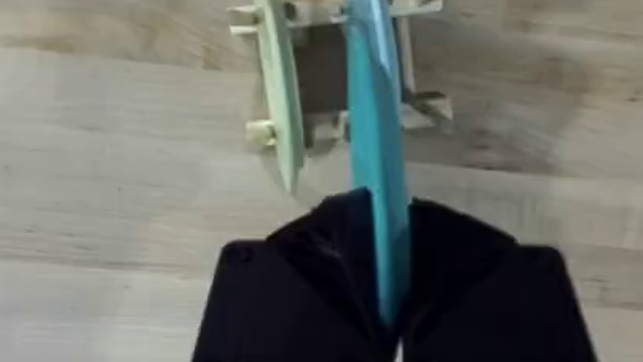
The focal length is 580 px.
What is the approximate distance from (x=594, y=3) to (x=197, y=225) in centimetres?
29.0

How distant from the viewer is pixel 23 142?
1.254 feet

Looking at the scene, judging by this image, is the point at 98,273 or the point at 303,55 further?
the point at 98,273

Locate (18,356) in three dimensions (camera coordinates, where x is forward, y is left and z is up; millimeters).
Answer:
(418, 201, -117)

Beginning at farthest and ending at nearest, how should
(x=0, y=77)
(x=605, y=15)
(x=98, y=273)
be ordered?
(x=98, y=273)
(x=0, y=77)
(x=605, y=15)

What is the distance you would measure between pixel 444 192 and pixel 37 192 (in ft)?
0.848

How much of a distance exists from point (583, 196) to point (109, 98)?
1.021ft

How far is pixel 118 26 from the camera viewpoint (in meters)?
0.362

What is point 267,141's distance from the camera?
363mm

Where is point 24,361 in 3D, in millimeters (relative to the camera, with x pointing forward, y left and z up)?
(419, 197, -121)

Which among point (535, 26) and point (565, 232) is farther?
point (565, 232)

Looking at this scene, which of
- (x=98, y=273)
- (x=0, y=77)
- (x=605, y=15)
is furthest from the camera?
(x=98, y=273)

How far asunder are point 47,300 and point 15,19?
17.9 cm

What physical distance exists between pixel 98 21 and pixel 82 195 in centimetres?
10.9

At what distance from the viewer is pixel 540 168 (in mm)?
373

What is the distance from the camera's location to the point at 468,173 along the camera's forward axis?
1.235 feet

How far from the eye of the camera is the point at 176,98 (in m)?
0.372

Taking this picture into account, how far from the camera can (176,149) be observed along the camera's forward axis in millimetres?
380

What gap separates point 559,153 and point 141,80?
0.269 metres

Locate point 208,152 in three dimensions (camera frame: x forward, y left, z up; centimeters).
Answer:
(37.9, 7.1, 1.8)

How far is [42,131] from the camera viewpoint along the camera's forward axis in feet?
1.247

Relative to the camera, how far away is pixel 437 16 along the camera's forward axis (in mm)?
353
